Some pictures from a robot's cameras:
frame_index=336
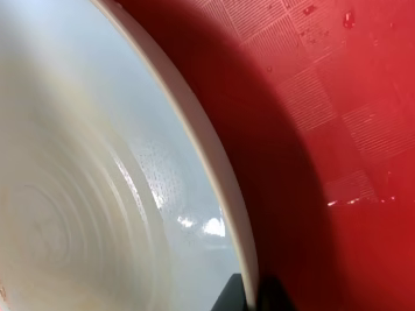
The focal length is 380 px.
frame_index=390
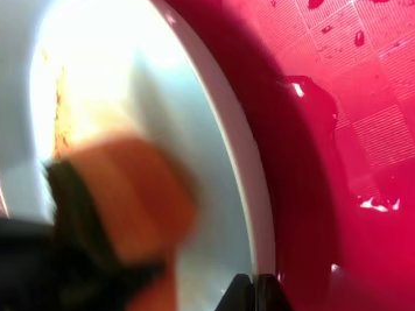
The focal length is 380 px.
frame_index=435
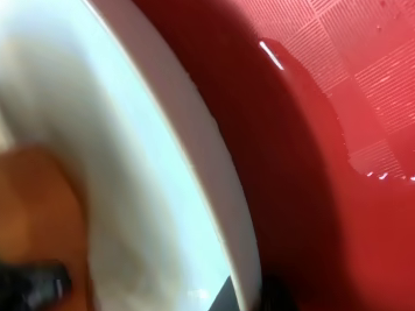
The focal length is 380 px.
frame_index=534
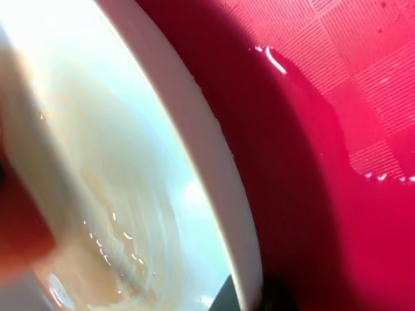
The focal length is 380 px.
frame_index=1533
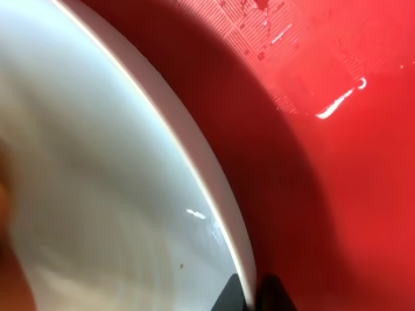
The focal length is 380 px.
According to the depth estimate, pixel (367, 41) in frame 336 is 2.8 inches from the camera.
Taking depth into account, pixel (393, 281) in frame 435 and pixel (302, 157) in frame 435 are 1.2 inches apart.
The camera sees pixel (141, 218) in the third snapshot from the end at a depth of 4.6 inches.
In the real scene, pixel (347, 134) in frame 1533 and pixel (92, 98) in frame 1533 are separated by 2.7 inches, point to point.
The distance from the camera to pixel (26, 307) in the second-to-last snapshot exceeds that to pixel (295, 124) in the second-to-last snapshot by 4.5 inches.
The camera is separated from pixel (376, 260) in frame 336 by 3.3 inches.
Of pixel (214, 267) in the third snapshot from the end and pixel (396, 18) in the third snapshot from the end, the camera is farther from pixel (214, 267) in the third snapshot from the end.
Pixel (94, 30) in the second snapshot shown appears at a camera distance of 5.9 inches.
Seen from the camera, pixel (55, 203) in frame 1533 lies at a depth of 5.2 inches.
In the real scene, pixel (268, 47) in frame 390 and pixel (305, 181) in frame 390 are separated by 1.5 inches, point to point.
